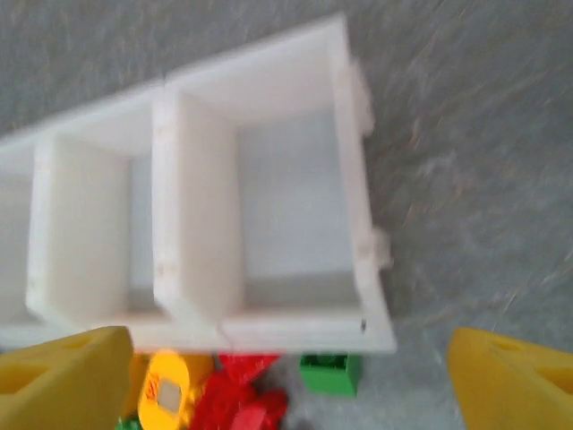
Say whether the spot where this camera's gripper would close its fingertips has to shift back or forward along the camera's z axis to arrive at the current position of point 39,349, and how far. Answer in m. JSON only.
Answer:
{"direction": "back", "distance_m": 0.018}

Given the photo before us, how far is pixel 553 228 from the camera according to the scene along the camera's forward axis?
200mm

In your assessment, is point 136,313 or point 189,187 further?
point 136,313

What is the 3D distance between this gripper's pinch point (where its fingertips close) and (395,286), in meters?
0.152

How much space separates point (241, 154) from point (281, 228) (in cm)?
7.1

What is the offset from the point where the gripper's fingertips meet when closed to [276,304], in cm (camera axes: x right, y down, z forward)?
(-1.1, 3.3, 16.7)

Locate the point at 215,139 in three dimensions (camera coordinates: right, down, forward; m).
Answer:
(-0.056, -0.054, 0.260)

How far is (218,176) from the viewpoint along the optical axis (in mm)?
258

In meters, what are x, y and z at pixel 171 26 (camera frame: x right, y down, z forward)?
(-0.118, -0.185, 0.346)

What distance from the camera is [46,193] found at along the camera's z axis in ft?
0.856

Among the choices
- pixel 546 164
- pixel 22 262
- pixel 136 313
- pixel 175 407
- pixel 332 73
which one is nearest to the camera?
pixel 332 73

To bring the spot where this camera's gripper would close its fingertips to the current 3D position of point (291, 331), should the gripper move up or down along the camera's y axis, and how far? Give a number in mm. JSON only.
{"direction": "down", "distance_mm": 36}

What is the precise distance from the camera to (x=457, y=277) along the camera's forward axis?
0.215 metres

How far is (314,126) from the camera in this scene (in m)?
0.265

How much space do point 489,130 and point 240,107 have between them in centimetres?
16.8

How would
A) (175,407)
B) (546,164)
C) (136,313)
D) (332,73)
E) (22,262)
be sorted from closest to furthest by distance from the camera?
(332,73) < (546,164) < (175,407) < (136,313) < (22,262)

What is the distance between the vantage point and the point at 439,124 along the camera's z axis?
0.764 feet

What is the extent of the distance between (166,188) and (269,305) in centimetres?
11.4

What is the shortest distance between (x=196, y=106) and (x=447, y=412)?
0.824 feet

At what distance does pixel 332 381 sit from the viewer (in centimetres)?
21.3

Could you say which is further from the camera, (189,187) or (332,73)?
(189,187)

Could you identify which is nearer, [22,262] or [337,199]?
[337,199]

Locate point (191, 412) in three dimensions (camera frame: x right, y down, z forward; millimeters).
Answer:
(-70, 142, 246)

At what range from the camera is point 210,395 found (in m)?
0.247

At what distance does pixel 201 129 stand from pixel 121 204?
0.129m

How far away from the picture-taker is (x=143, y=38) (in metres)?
0.360

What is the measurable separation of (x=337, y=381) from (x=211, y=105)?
7.94 inches
